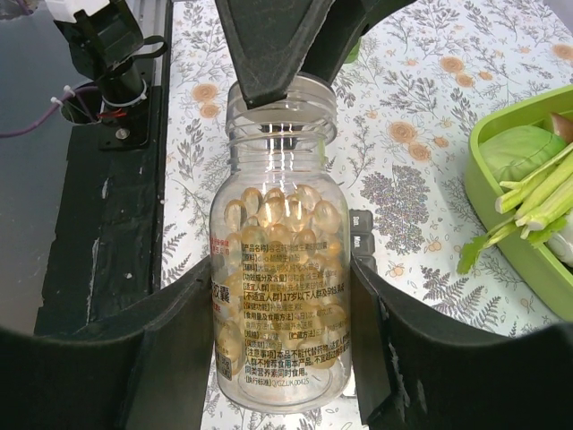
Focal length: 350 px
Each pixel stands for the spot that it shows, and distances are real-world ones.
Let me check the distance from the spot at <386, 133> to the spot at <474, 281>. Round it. Around 0.23 metres, point to point.
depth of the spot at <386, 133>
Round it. Depth: 0.50 metres.
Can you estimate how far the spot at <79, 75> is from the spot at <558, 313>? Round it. approx 0.73 metres
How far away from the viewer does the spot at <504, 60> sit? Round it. It's roughly 0.58 metres from the lens.
